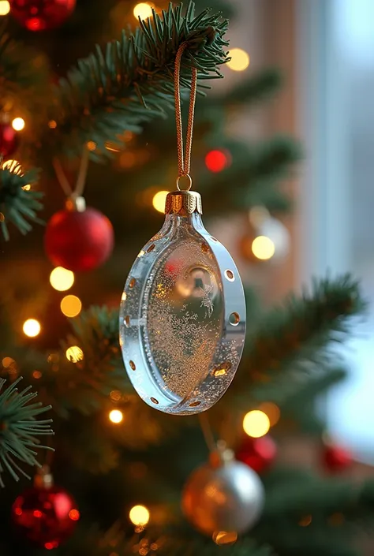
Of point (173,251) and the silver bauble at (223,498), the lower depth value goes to point (173,251).
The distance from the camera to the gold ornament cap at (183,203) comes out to 51.5 cm.
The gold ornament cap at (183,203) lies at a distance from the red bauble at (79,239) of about 15.3 cm.
